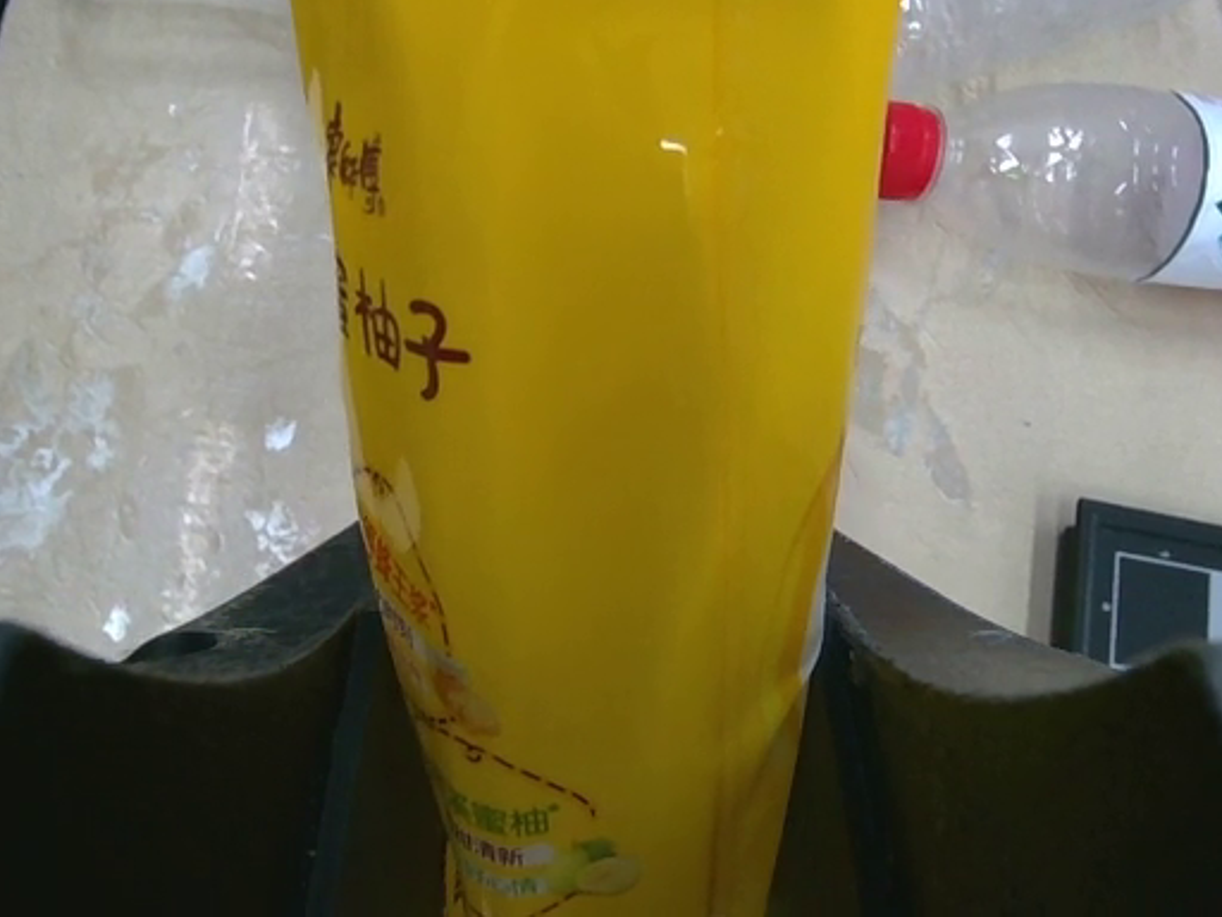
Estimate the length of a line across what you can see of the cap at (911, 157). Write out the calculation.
Real span ≈ 2.9 cm
Endpoints: (906, 199), (918, 107)
Apparent span = √((918 - 906)² + (199 - 107)²) = 93 px
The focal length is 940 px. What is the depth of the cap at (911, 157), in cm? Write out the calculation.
Distance = focal length · real span / apparent span = 940 · 2.9 / 93 = 29.3 cm
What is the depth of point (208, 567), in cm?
27.7
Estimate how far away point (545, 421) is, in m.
0.061
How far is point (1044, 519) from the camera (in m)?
0.327
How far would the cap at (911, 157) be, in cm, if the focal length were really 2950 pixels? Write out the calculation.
Distance = focal length · real span / apparent span = 2950 · 2.9 / 93 = 92.0 cm
